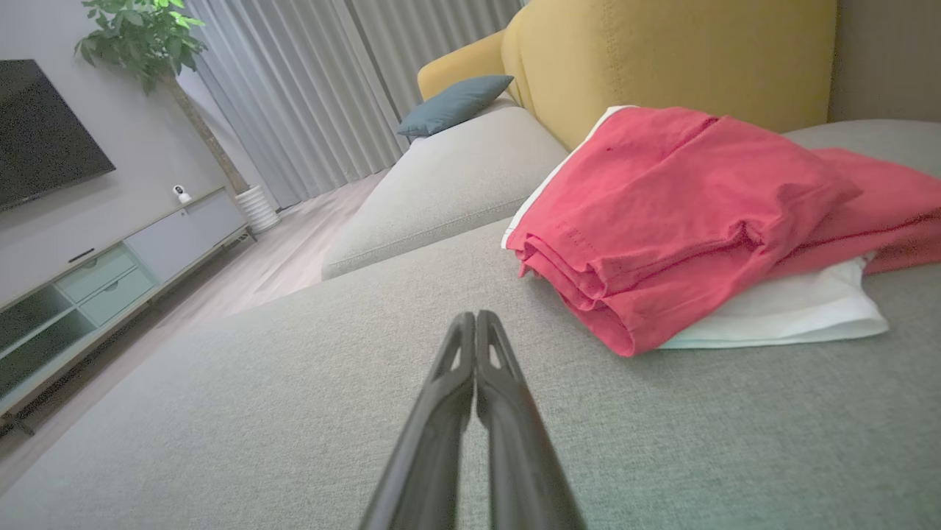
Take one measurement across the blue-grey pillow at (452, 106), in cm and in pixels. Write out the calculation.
Actual span ≈ 54.6 cm
Edge pixels: (405, 136), (504, 75)
Apparent span = √((504 - 405)² + (136 - 75)²) = 116 px
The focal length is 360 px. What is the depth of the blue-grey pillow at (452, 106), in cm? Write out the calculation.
Depth = focal length × actual span / apparent span = 360 × 54.6 / 116 = 169.4 cm
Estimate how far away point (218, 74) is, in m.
3.314
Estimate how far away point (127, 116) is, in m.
2.543
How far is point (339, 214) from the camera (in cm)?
267.0
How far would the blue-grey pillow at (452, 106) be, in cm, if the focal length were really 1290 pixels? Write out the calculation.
Depth = focal length × actual span / apparent span = 1290 × 54.6 / 116 = 607.2 cm
